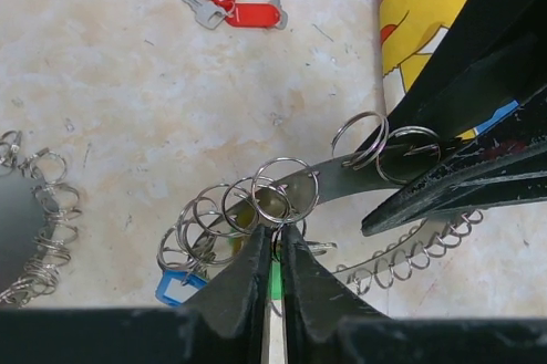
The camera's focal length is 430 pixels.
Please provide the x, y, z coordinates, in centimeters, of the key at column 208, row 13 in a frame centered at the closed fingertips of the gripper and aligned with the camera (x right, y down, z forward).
(-5.6, -15.8, 21.2)

